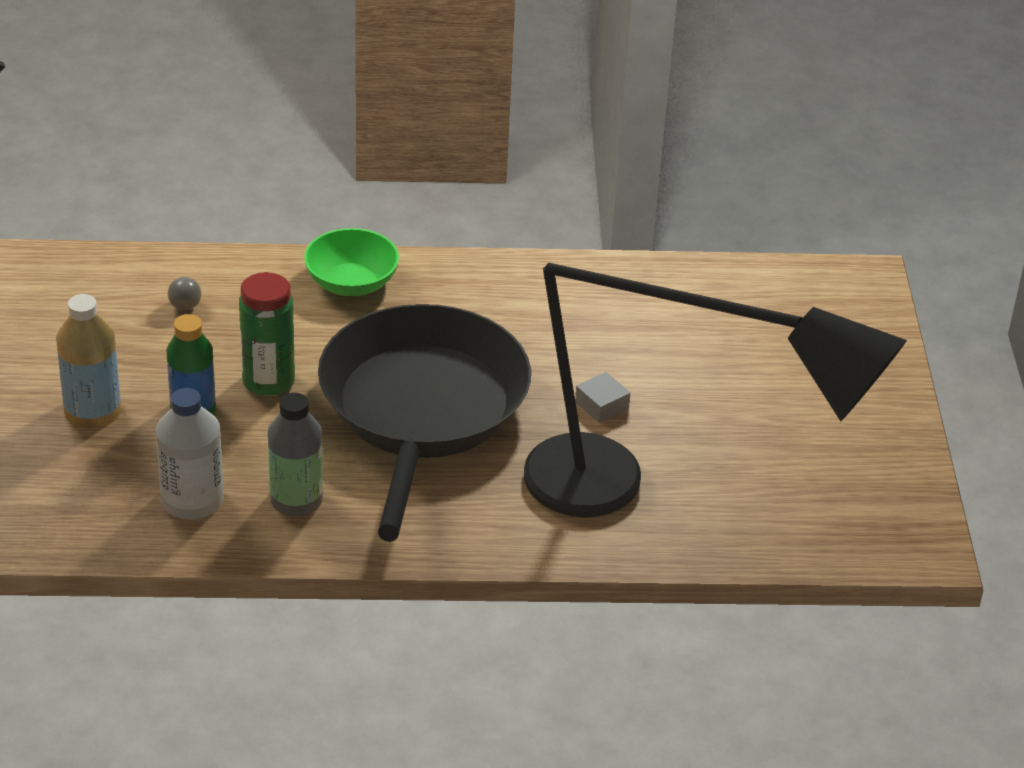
(1) What depth does the camera see the ball located at (184, 293) at (feet)? No need to be exact. Digits only.
Solution: 9
(2) Tell me the distance from the viewpoint to the bowl located at (351, 261). Answer in feet. No need to be exact. Digits only.
Solution: 9
(3) what is distance of the spot at (352, 350) to the camera
Answer in feet. No need to be exact. Digits only.
Solution: 9
